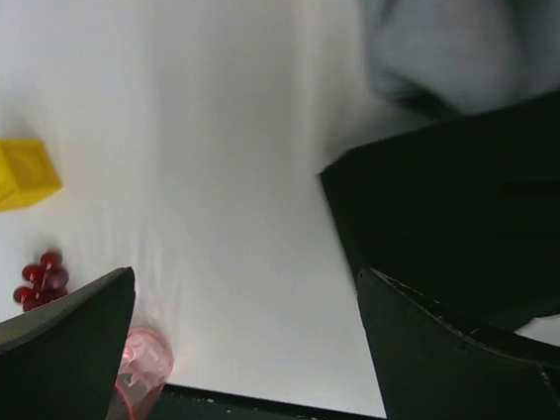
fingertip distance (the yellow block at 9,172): 29.7 cm
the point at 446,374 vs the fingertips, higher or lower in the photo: lower
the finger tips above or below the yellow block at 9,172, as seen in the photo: below
